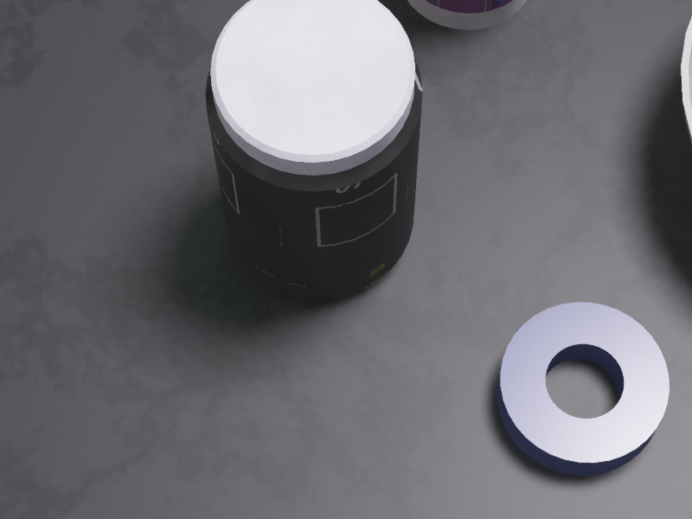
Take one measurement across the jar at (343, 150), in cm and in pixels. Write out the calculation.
Real size ≈ 7.7 cm
Opposite edges: (214, 150), (418, 150)
Apparent size = 418 - 214 = 204 px
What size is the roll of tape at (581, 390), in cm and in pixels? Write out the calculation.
Real size ≈ 7.1 cm
Opposite edges: (553, 468), (611, 307)
Apparent size = sqrt((611 - 553)^2 + (468 - 307)^2) = 171 px
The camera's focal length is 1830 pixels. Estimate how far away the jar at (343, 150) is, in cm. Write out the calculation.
Distance = focal length * real size / apparent size = 1830 * 7.7 / 204 = 69.1 cm
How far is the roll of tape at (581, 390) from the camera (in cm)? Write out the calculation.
Distance = focal length * real size / apparent size = 1830 * 7.1 / 171 = 76.0 cm
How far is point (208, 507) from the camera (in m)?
0.743
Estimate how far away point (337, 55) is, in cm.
66.6
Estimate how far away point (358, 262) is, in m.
0.741
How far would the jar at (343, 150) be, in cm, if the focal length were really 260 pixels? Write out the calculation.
Distance = focal length * real size / apparent size = 260 * 7.7 / 204 = 9.8 cm
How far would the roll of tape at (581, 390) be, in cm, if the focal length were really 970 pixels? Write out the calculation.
Distance = focal length * real size / apparent size = 970 * 7.1 / 171 = 40.3 cm
